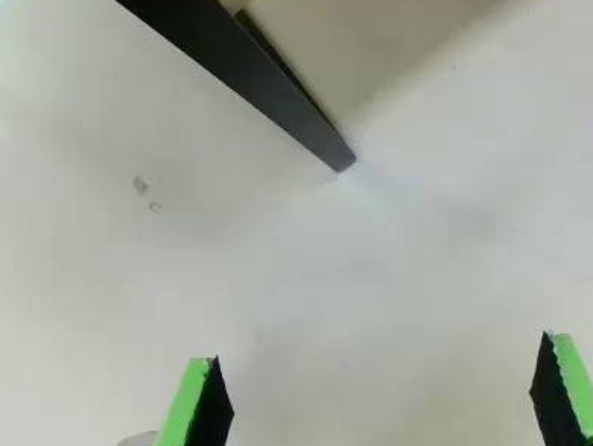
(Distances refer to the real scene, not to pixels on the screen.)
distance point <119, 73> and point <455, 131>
around 17.4 centimetres
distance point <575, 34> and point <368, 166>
around 11.6 centimetres
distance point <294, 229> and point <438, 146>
around 7.4 centimetres
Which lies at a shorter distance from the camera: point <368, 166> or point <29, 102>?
point <368, 166>
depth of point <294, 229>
around 24.7 centimetres
